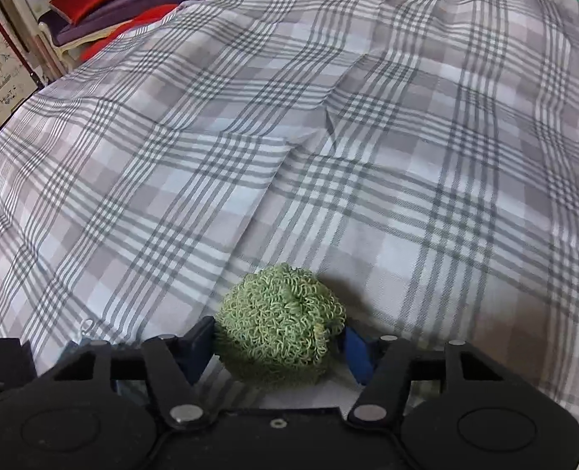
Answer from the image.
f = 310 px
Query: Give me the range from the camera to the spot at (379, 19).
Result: 30 centimetres
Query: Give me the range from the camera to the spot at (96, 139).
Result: 29 centimetres
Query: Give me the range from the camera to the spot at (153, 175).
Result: 27 centimetres
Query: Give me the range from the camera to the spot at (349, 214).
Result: 20 centimetres
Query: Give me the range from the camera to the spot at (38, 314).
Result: 22 centimetres
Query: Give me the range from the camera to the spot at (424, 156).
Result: 21 centimetres
